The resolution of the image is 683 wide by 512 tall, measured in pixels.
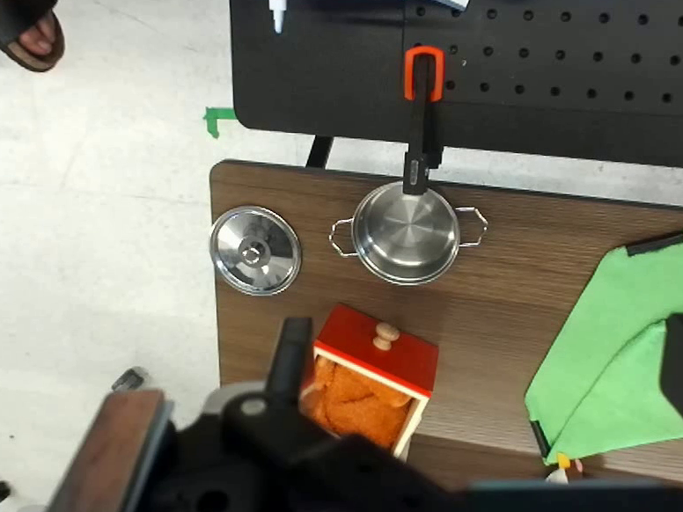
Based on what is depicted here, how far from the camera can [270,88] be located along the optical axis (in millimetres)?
584

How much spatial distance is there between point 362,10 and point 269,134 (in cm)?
94.3

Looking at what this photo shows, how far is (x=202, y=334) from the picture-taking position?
1.74 m

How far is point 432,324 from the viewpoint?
65.8 centimetres

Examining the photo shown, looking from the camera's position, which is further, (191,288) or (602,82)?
(191,288)

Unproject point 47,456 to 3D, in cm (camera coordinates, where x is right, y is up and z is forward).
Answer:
(-91.8, -63.1, 207.8)

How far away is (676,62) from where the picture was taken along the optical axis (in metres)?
0.48

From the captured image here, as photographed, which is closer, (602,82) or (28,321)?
(602,82)

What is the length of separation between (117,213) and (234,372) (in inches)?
40.44

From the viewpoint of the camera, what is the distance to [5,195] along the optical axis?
5.646 feet

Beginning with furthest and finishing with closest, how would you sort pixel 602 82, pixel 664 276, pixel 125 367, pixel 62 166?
pixel 125 367 > pixel 62 166 > pixel 664 276 > pixel 602 82

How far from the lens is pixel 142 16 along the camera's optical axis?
4.702ft

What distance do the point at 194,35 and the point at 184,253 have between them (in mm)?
526

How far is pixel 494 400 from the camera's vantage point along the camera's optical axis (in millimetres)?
671

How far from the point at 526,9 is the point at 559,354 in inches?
12.89

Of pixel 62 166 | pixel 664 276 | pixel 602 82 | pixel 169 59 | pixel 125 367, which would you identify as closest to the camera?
pixel 602 82

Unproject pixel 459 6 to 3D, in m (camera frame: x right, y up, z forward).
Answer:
(0.090, 0.189, 0.490)

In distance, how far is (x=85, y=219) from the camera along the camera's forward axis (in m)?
1.68

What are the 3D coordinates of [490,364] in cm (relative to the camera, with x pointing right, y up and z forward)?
(15.4, -11.3, 65.6)

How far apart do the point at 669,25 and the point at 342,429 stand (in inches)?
17.63

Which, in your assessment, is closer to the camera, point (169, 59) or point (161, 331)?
point (169, 59)

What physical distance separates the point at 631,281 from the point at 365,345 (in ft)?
0.84

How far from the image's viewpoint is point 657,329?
1.927 feet
